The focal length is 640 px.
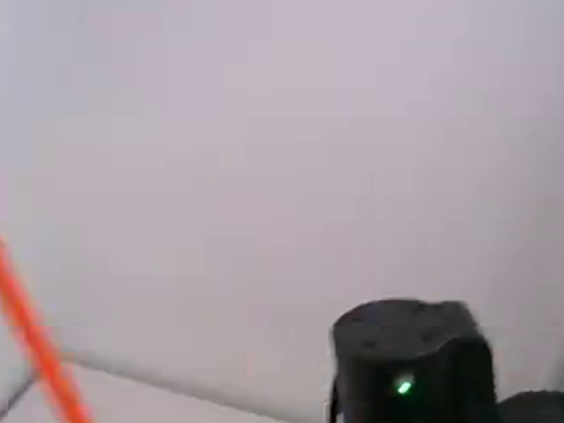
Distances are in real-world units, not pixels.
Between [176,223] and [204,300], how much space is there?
12.7cm

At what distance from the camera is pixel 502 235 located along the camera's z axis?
88.0 cm

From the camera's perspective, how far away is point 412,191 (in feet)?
2.887

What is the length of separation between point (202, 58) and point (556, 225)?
52.4 centimetres

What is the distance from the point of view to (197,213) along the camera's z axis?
3.047ft

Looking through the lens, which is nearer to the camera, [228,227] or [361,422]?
[361,422]

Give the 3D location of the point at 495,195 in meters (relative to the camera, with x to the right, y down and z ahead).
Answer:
(0.288, -0.020, 0.867)

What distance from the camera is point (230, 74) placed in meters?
0.865

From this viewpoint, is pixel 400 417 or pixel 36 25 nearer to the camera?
pixel 400 417

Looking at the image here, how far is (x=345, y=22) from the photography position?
0.828 metres

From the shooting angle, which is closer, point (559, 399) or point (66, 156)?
point (559, 399)

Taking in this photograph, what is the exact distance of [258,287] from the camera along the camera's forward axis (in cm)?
95.2

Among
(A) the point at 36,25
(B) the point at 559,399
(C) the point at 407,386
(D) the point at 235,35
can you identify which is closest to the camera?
(C) the point at 407,386

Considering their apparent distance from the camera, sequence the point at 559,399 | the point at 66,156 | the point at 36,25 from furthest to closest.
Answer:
the point at 66,156, the point at 36,25, the point at 559,399

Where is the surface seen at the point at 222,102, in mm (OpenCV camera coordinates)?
(-80, -144, 877)

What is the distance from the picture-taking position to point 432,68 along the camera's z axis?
0.830 metres

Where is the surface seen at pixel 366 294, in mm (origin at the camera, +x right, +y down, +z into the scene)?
(124, 122, 933)

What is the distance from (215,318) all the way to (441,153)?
0.413 metres

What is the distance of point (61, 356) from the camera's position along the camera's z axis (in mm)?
1026

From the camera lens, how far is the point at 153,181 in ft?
3.026

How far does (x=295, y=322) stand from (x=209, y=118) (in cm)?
32.5

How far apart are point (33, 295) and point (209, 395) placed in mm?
315

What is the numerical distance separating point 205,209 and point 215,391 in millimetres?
307
